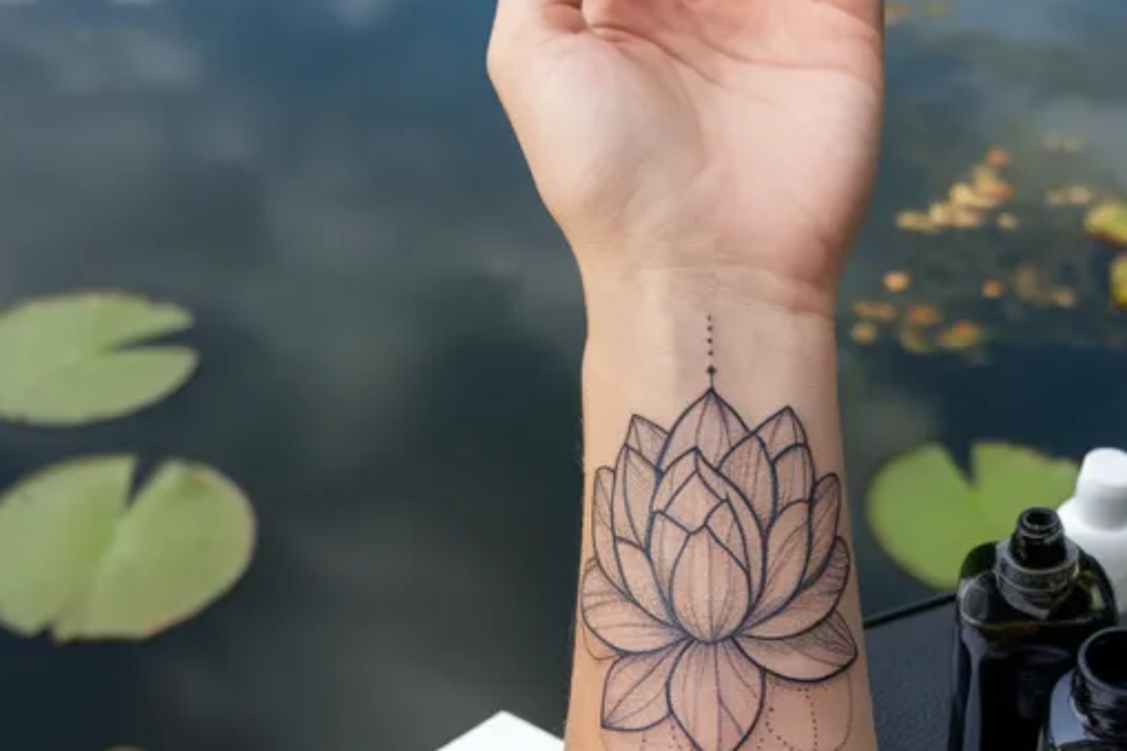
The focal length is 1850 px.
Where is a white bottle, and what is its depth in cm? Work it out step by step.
Position in the image: (1110, 517)
Edges: (1099, 450), (1125, 612)
Size in the image = √((1125 - 1099)² + (612 - 450)²) = 164 px
Real size ≈ 5.1 cm
Depth = focal length × real size / size in the image = 1850 × 5.1 / 164 = 57.5 cm
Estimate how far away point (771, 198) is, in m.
0.534
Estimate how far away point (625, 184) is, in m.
0.528
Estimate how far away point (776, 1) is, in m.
0.591
